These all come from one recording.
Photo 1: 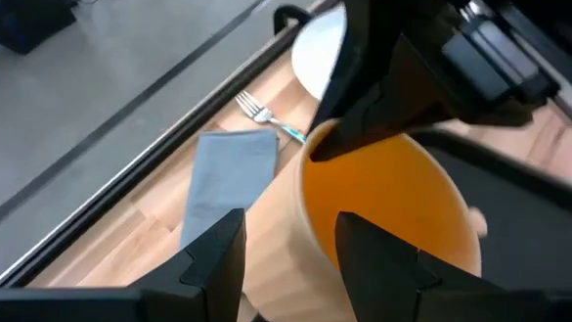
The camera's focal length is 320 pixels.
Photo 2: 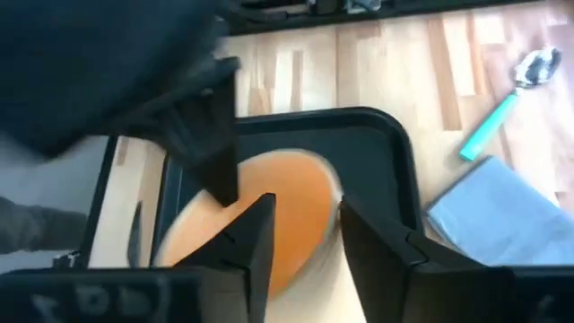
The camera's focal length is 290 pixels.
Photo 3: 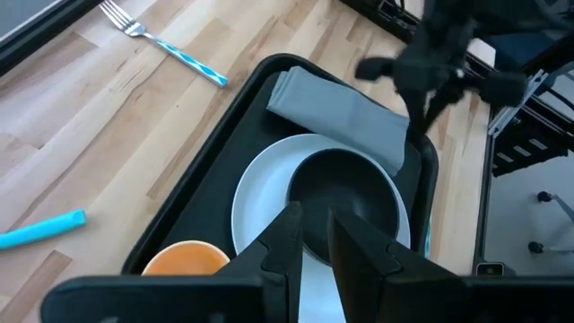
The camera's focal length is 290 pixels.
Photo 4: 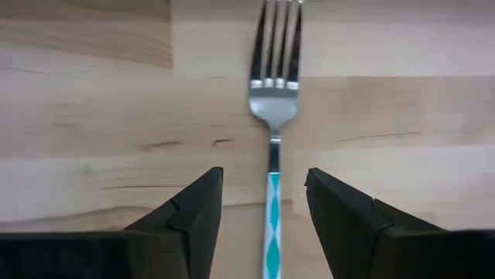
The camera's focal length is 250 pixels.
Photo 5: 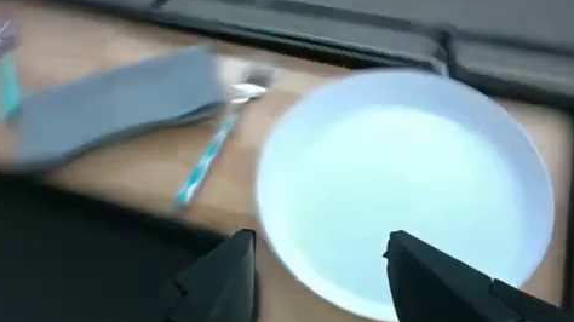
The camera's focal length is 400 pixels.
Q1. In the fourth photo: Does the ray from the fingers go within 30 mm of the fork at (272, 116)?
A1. yes

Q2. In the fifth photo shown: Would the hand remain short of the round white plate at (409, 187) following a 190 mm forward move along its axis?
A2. yes

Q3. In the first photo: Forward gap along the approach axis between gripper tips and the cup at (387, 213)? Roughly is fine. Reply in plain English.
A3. Estimated 57 mm.

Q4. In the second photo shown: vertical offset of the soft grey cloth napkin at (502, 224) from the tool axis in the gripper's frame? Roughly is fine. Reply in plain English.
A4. Move 134 mm down.

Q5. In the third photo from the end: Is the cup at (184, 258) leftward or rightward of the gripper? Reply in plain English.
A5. Should be left.

